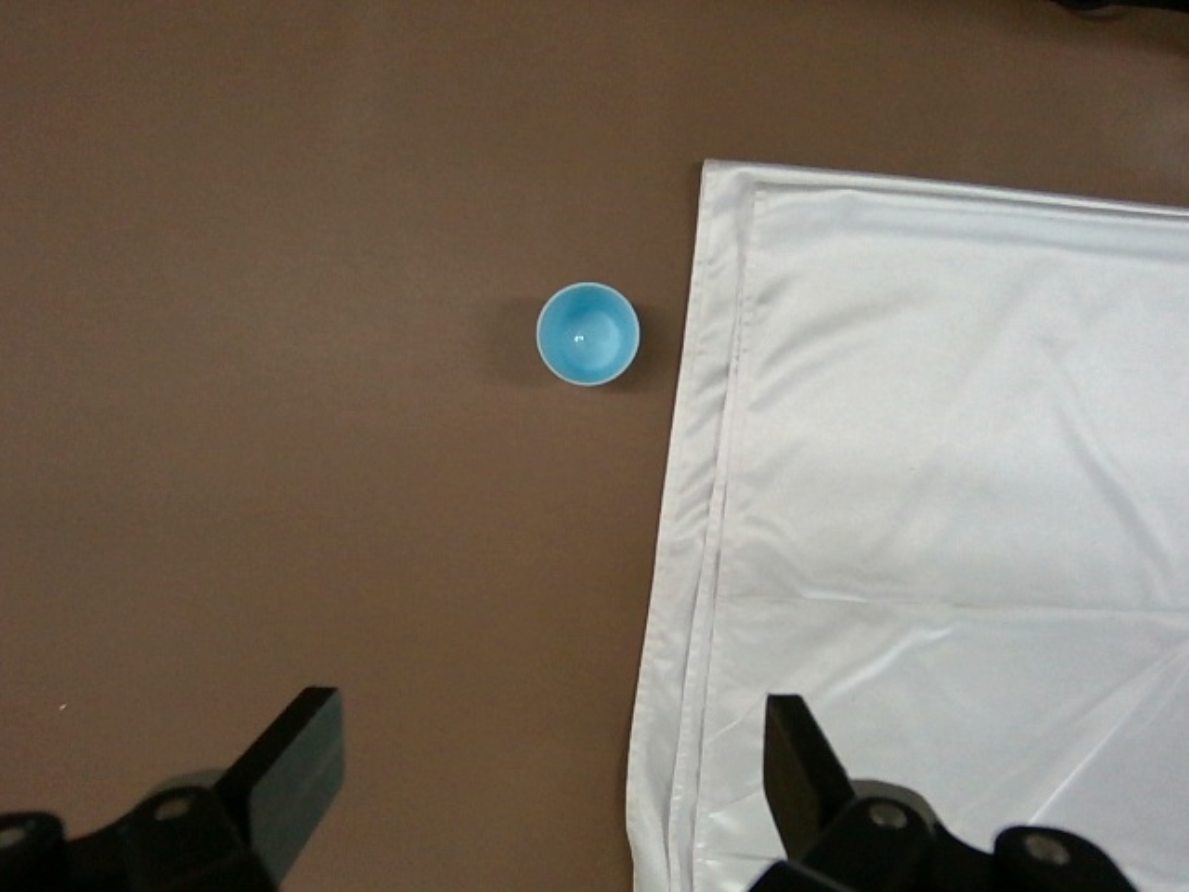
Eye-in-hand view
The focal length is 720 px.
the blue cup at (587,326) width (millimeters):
82
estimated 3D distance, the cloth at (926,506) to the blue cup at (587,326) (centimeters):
33.6
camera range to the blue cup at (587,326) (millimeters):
615
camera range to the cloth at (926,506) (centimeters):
63.1
